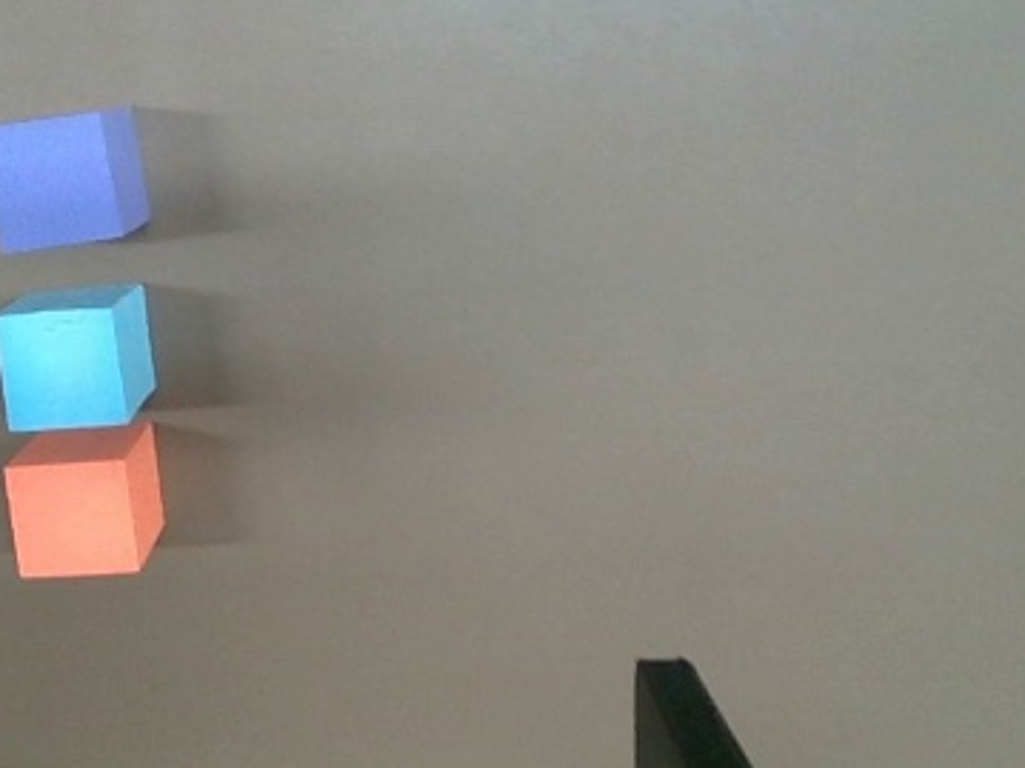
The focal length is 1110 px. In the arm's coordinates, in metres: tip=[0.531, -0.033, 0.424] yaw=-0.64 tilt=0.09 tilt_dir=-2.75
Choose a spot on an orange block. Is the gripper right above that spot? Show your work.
Orange block: pixel (81, 486)
Going straight down, the gripper lands at: (391, 238)
Offset right in the image ≈ -0.157 m
Offset up in the image ≈ -0.117 m
Image right, in the arm's axes = (cos(yaw), sin(yaw)) = (cos(-0.64), sin(-0.64)) = (0.802, -0.597)
Image up, in the arm's axes = (-sin(yaw), cos(yaw)) = (0.597, 0.802)
Move = offset right · image right + offset up · image up = -0.157 · (0.802, -0.597) + (-0.117) · (0.597, 0.802) = (-0.196, 0.000) m
Goal = tip + move = (0.531, -0.033) + (-0.196, 0.000) = (0.335, -0.033) m
Distance to move = √((-0.196)² + 0.000²) = 0.196 m
Lined up (within 0.02 m)? 0.196 ≥ 0.02, so no
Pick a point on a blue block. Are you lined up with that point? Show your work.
Blue block: pixel (75, 358)
Going straight down, the gripper lands at: (391, 238)
Offset right in the image ≈ -0.152 m
Offset up in the image ≈ -0.048 m
Image right, in the arm's axes = (cos(yaw), sin(yaw)) = (cos(-0.64), sin(-0.64)) = (0.802, -0.597)
Image up, in the arm's axes = (-sin(yaw), cos(yaw)) = (0.597, 0.802)
Move = offset right · image right + offset up · image up = -0.152 · (0.802, -0.597) + (-0.048) · (0.597, 0.802) = (-0.151, 0.052) m
Goal = tip + move = (0.531, -0.033) + (-0.151, 0.052) = (0.380, 0.019) m
Distance to move = √((-0.151)² + 0.052²) = 0.160 m
Lined up (within 0.02 m)? 0.160 ≥ 0.02, so no
